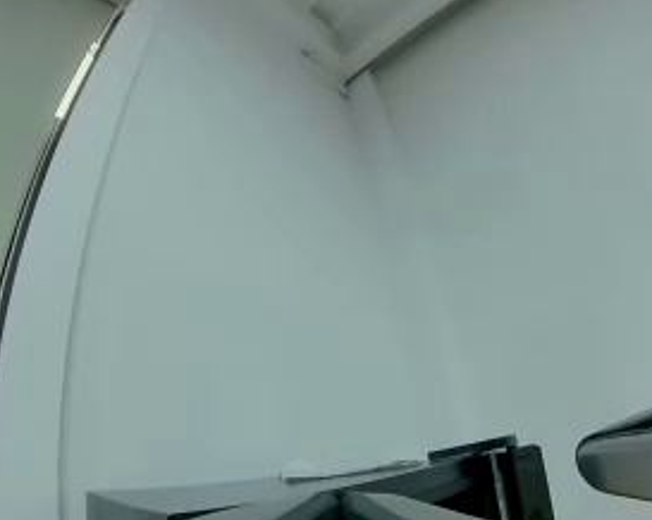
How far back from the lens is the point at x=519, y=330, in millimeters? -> Roughly 1048 mm
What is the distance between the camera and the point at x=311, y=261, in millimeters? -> Roughly 1048 mm
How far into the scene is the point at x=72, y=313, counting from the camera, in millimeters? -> Roughly 538 mm
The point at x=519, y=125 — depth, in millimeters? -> Roughly 1308 mm
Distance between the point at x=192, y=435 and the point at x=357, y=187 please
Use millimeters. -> Roughly 1097 mm
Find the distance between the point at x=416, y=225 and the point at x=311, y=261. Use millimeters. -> Roughly 582 mm
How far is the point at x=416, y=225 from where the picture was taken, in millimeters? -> Roughly 1438 mm
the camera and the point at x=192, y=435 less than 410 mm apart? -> No
